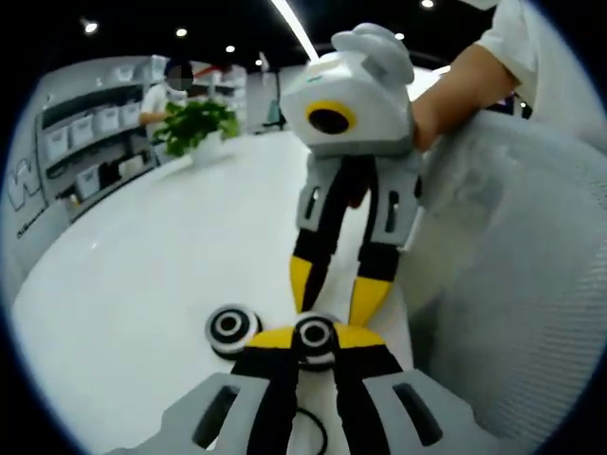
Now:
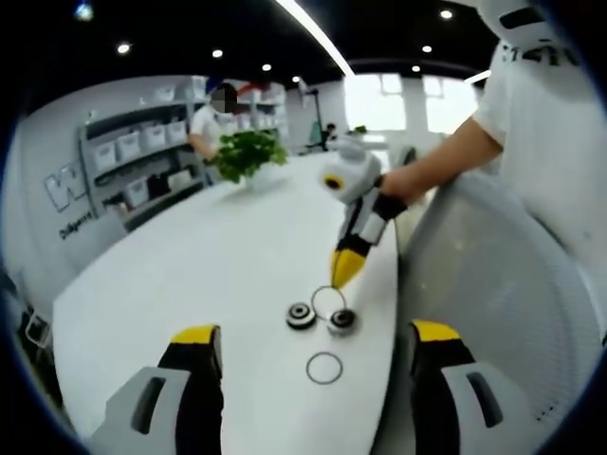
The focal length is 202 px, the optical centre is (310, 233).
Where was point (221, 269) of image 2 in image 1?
[139, 255]
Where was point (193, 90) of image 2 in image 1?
[152, 70]
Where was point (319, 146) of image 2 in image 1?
[276, 125]
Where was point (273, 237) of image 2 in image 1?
[209, 209]
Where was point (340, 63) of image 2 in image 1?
[307, 46]
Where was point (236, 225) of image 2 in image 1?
[170, 200]
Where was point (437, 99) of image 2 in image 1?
hidden
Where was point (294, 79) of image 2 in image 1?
[257, 62]
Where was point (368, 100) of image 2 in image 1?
hidden
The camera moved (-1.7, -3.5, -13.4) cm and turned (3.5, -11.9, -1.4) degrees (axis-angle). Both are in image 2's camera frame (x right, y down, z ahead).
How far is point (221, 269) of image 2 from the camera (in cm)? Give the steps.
Same point in image 1: (139, 255)
Lens distortion: too large to triangulate
Depth by eye ≈ 40.7 cm
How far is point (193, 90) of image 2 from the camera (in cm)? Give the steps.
Same point in image 1: (152, 70)
Lens distortion: too large to triangulate
Depth by eye ≈ 178.7 cm
